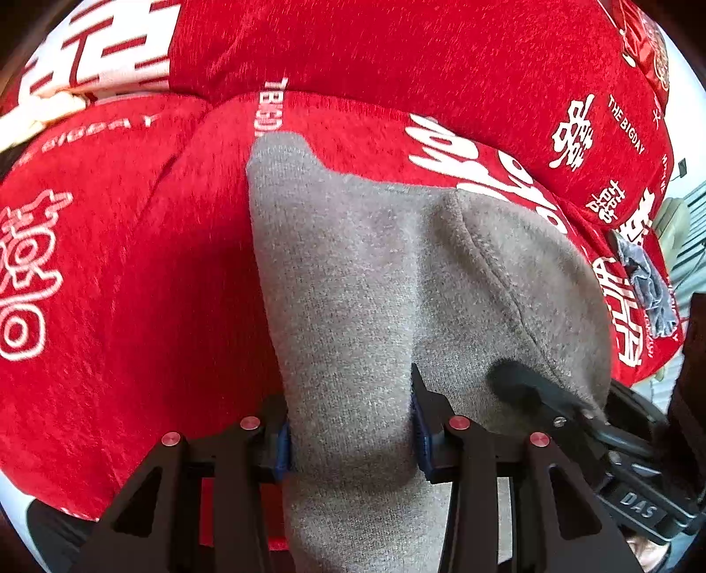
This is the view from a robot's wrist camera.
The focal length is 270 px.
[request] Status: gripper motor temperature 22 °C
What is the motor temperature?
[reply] 22 °C
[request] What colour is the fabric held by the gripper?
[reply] The held fabric is grey.
[request] Depth estimate for pixel 159,354, please. No need to be exact.
[reply] Approximately 144 mm.
[request] How far back from the lens is pixel 516,109? No need to be exact.
[reply] Roughly 322 mm from the viewpoint.
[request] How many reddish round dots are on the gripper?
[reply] There are four reddish dots on the gripper.
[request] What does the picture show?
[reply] A black gripper is holding up a grey piece of fabric in front of red plush fabric with white lettering.
